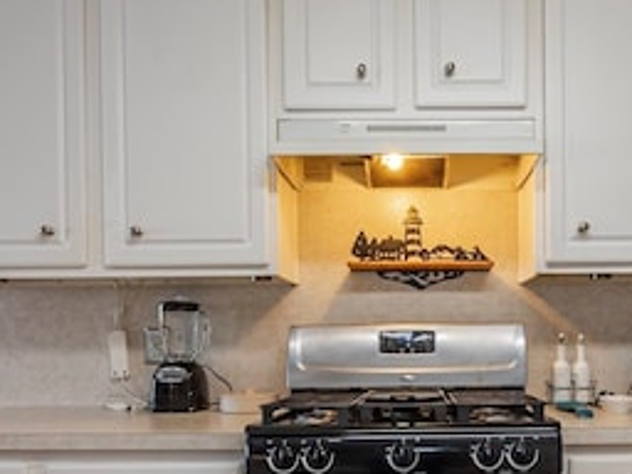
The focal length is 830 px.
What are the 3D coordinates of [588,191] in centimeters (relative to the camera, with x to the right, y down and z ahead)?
(78, -13, 232)

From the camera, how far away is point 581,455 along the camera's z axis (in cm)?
193

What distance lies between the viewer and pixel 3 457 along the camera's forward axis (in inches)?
83.6

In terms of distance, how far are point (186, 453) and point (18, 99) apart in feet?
3.76

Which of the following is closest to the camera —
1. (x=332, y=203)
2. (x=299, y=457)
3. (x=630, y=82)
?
(x=299, y=457)

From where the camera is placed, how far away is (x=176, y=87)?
2474 mm

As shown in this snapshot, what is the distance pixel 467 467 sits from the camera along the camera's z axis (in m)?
1.88

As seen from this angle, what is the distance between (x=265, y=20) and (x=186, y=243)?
664mm

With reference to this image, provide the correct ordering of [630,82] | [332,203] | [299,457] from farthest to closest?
[332,203]
[630,82]
[299,457]

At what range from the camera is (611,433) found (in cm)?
192

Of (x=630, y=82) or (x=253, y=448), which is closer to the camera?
(x=253, y=448)

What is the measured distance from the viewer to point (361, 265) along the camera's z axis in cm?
261

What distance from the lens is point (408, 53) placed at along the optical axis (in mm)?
2404

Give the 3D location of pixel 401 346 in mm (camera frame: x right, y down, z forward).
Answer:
(270, 346, 2566)

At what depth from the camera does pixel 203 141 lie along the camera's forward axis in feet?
8.04

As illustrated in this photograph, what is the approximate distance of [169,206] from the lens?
96.5 inches

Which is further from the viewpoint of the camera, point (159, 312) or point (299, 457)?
point (159, 312)

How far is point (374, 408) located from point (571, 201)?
32.6 inches

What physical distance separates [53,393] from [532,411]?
1.62 m

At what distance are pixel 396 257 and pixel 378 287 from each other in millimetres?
181

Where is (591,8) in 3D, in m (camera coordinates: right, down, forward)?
(0.78, -0.64, 2.36)

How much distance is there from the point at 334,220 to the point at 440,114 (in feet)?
1.85

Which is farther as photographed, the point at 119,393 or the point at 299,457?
the point at 119,393
